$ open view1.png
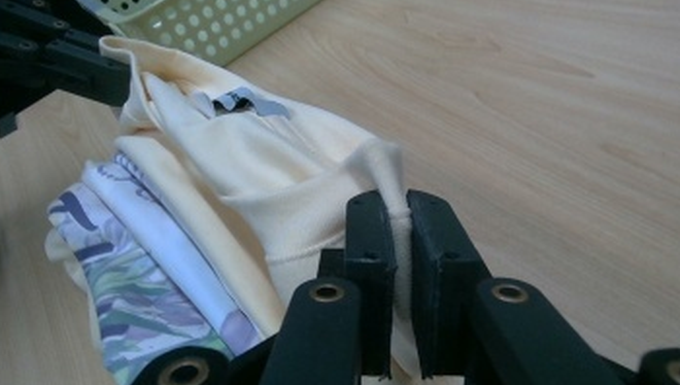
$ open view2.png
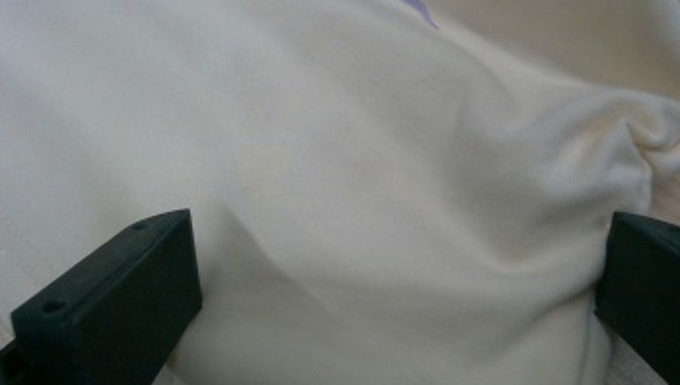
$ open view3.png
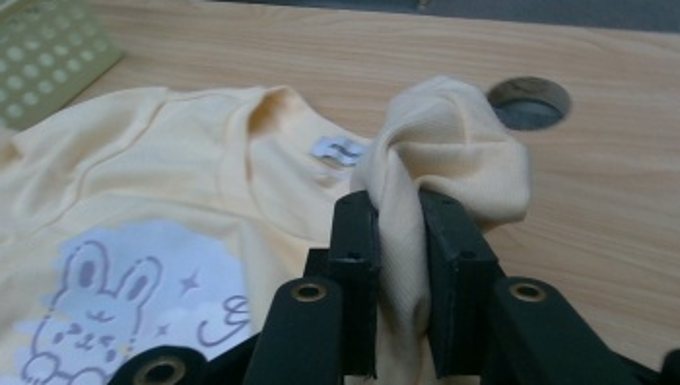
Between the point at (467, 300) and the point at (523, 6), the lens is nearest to the point at (467, 300).
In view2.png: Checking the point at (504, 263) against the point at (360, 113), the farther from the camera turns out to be the point at (360, 113).
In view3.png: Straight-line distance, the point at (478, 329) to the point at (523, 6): one hundred forty-two centimetres.
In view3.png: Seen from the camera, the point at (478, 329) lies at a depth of eight centimetres.
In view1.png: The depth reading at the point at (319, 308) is six centimetres.
